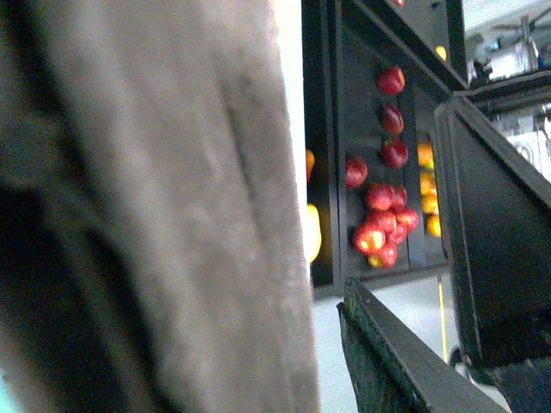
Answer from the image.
Question: I want to know how far the spot at pixel <349, 362> is from the camera. (in millimetres) A rough figure will do. Write numbers in words.
Answer: Eighty-five millimetres

Question: With the spot at pixel <356, 289> as zero, what's the depth of the spot at pixel <494, 202>, in millimetres? A rough figure will do. Write numbers in words.
Answer: Thirty-four millimetres

Question: depth of the spot at pixel <467, 221>
(in millimetres) A rough figure will do. Write numbers in words.
Answer: One hundred twenty-seven millimetres

Question: Depth of the spot at pixel <396, 382> from the viewer, in millimetres? A rough figure will do. Write numbers in words.
Answer: Sixty-seven millimetres

Question: the depth at the spot at pixel <373, 320>, in millimetres? A rough figure will do. Write numbers in words.
Answer: Seventy-nine millimetres

